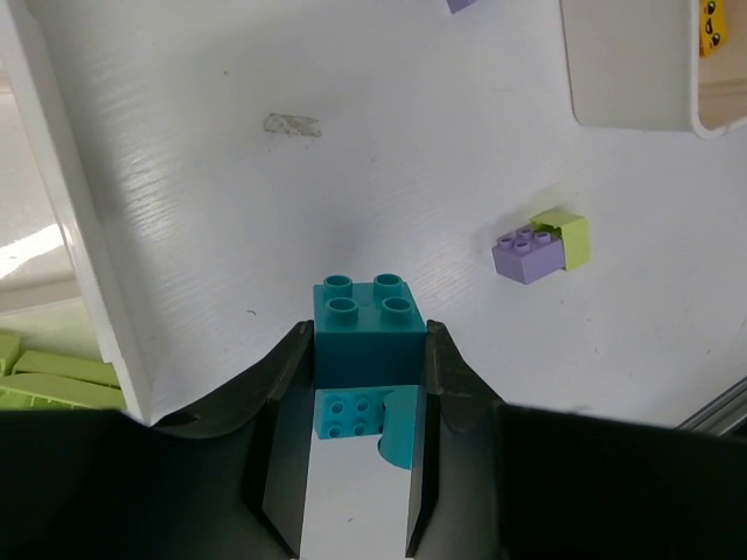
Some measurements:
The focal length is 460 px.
Q1. After a vertical flip (top swapped with bottom), which half of the image would the purple brick at 528,256 be in, left or right?
[A] left
[B] right
A1. [B] right

Q2. If the purple brick at 528,256 and the teal brick at 369,326 were slid sideways until both sat on one line of sight from the camera, which would block the view of the other, the purple brick at 528,256 or the teal brick at 369,326?
[A] the purple brick
[B] the teal brick
A2. [B] the teal brick

Q3. Suppose a leash fixed at the camera lets a toy go as far as the purple brick at 528,256 at most. Could the toy get to the teal brick at 369,326?
[A] yes
[B] no
A3. [A] yes

Q4. Interpolating halfway from the teal brick at 369,326 toward the purple brick at 528,256, is the new point to the left or right of where you started?
[A] right
[B] left
A4. [A] right

